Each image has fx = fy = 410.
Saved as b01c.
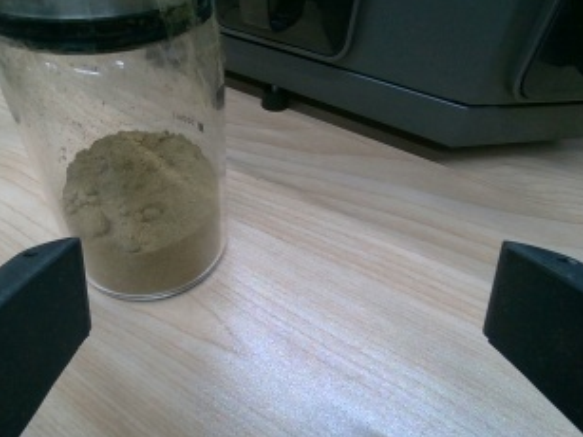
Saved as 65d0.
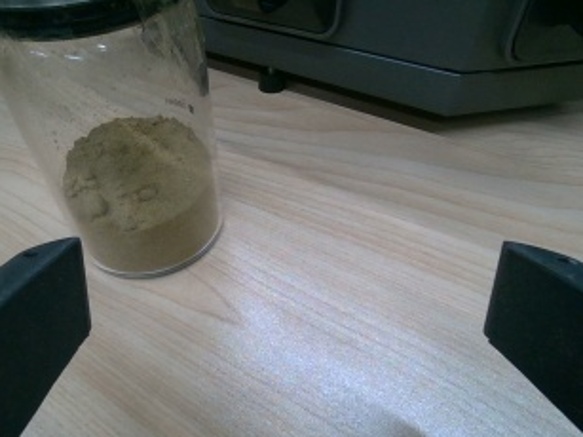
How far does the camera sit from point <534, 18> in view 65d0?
19.9 cm.
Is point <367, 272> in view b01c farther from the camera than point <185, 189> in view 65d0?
Yes.
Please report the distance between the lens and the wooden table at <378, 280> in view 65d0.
17.4 cm.
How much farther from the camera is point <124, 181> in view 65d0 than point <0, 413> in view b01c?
7.8 cm.
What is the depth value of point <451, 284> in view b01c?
18.5 cm.
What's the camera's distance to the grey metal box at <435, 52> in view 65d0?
22.0 cm.
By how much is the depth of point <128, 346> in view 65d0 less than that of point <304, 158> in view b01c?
9.9 cm.
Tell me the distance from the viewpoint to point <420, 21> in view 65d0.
21.4 cm.
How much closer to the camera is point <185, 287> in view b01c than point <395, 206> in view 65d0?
4.1 cm.
